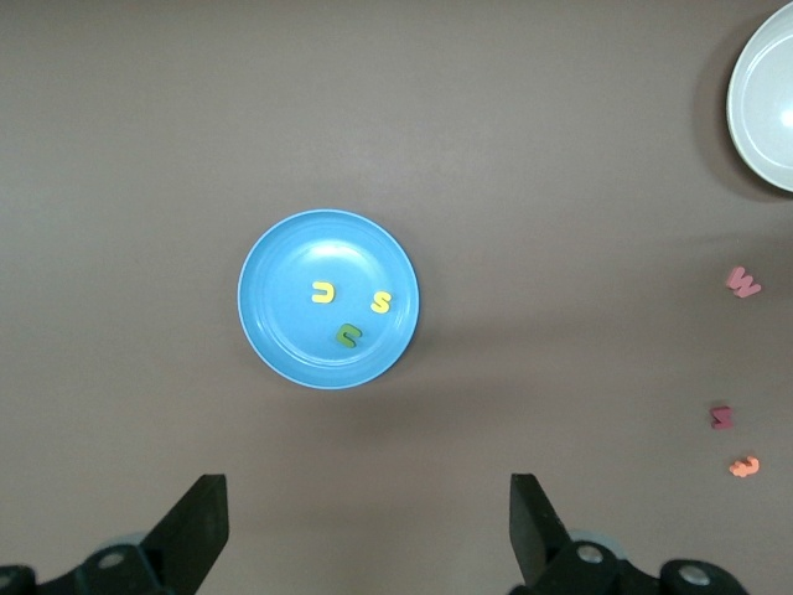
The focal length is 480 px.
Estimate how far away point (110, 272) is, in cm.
54.2
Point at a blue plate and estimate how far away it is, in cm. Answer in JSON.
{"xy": [320, 341], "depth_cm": 54.4}
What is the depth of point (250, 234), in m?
0.535
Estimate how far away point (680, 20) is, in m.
0.498
